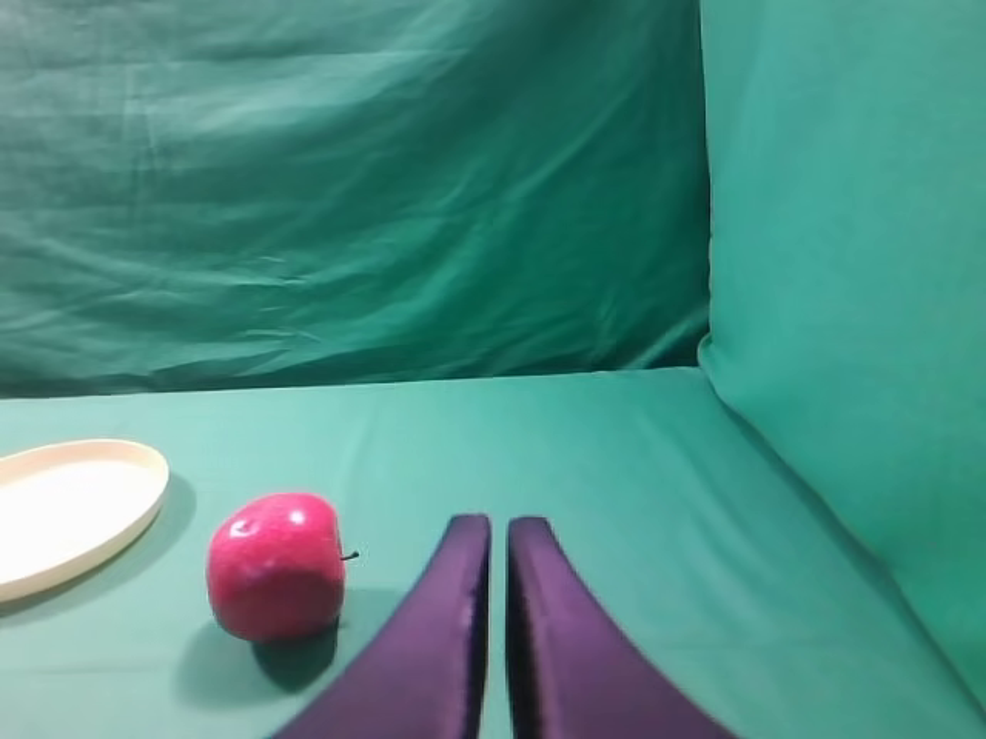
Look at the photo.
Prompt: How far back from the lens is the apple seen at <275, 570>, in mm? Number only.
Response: 391

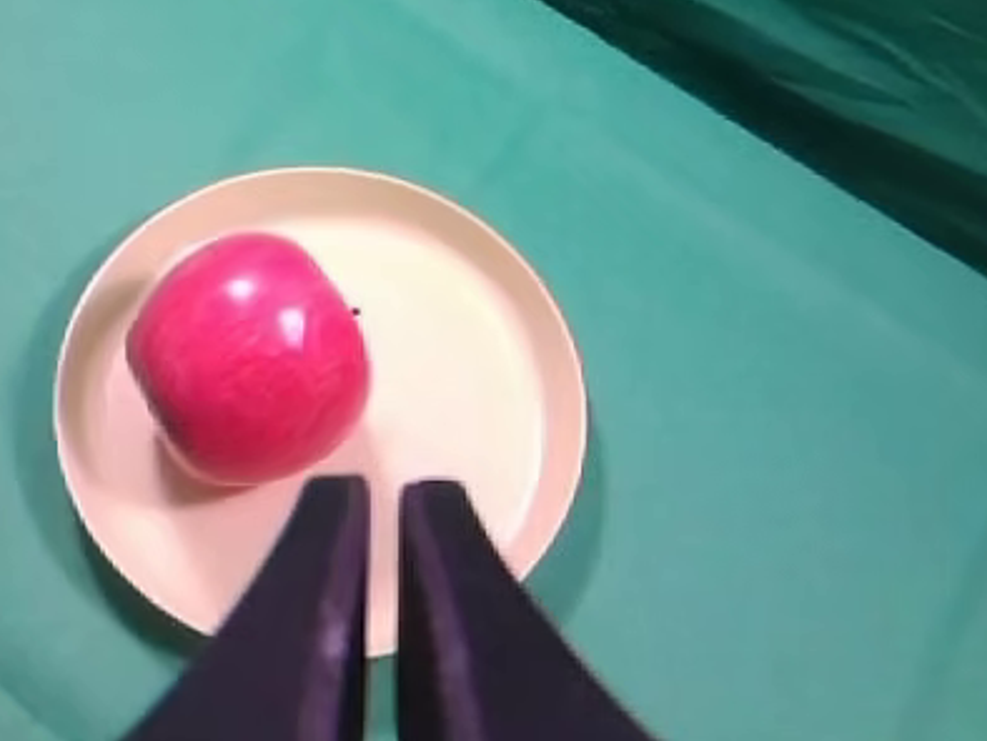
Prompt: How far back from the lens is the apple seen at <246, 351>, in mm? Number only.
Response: 359

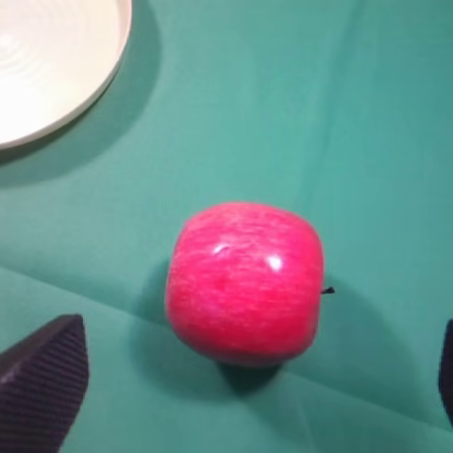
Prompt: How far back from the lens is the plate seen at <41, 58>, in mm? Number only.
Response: 297

